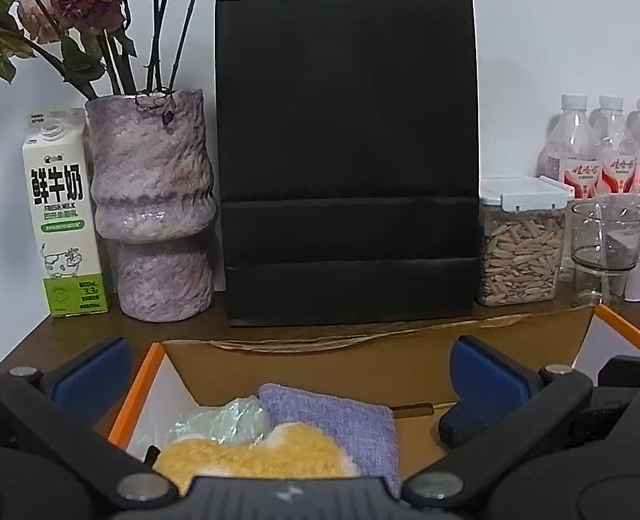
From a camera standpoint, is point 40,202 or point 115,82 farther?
point 40,202

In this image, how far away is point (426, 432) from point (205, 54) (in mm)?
462

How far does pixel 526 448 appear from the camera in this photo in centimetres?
7.2

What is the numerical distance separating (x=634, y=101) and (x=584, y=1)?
0.497 feet

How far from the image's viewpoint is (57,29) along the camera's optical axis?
0.416 metres

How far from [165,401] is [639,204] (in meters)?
0.588

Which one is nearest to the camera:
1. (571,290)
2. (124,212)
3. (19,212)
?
(124,212)

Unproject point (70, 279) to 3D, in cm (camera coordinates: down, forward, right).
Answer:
(2.7, 52.3, -28.3)

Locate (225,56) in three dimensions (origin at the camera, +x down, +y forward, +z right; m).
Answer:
(-0.194, 0.447, -0.089)

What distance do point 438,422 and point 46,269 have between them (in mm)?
443

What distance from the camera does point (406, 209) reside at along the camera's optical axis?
0.488m

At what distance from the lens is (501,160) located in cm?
59.0

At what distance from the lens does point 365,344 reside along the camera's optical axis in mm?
343

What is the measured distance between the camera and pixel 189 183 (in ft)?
1.596

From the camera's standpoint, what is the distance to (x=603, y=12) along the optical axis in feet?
1.717

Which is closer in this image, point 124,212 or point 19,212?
point 124,212

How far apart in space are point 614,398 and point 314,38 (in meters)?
0.434

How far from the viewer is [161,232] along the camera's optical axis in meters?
0.480

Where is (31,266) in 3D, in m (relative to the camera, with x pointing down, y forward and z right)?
(0.016, 0.624, -0.403)

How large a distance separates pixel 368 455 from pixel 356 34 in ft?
1.197

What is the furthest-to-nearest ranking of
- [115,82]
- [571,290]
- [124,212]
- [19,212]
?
[19,212], [571,290], [124,212], [115,82]

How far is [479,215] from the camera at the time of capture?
1.651 ft

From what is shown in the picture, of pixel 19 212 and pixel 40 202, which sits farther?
pixel 19 212
